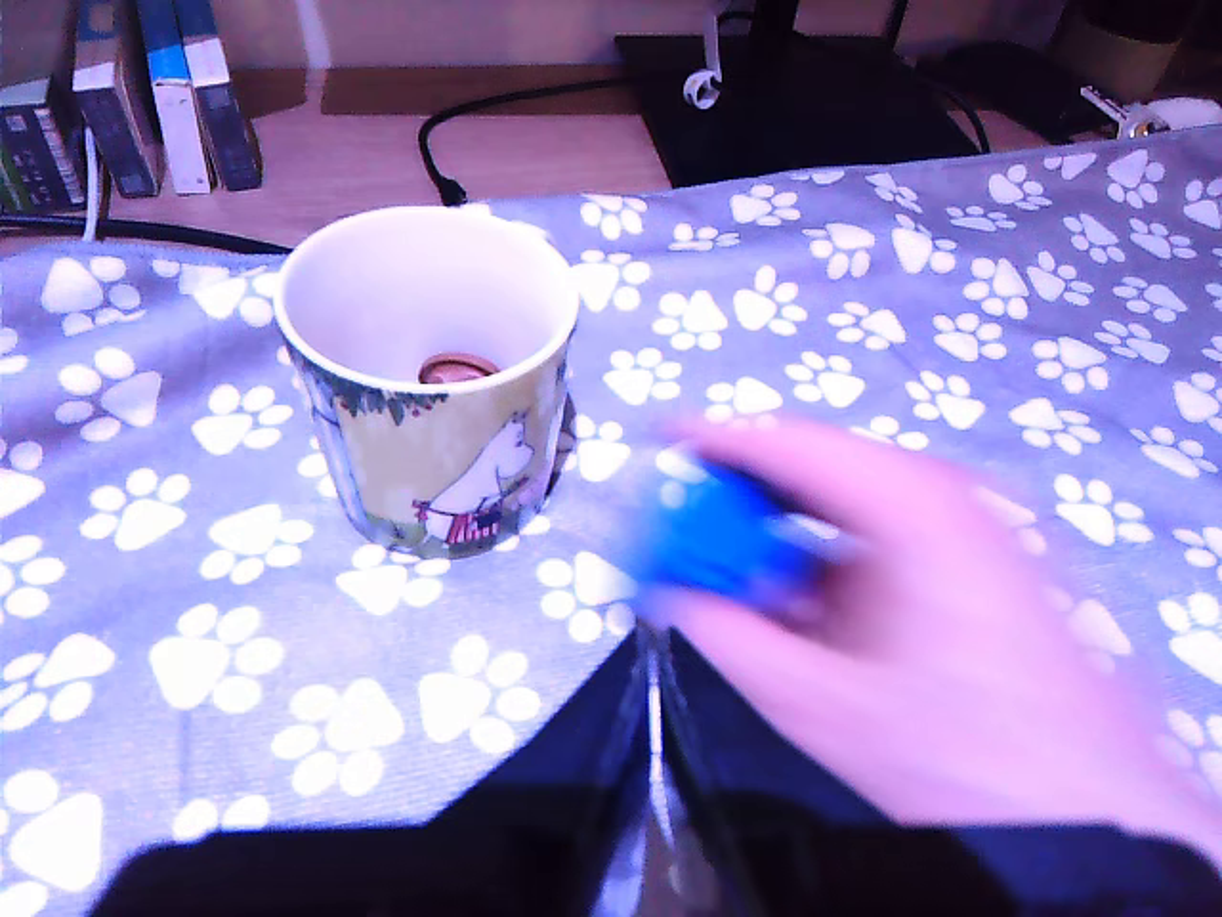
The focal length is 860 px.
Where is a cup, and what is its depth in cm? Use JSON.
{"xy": [396, 297], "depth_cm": 27.8}
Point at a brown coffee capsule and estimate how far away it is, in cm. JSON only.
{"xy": [447, 367], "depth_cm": 29.5}
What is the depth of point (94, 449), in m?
0.288
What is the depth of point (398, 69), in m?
0.513
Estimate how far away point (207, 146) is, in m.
0.393
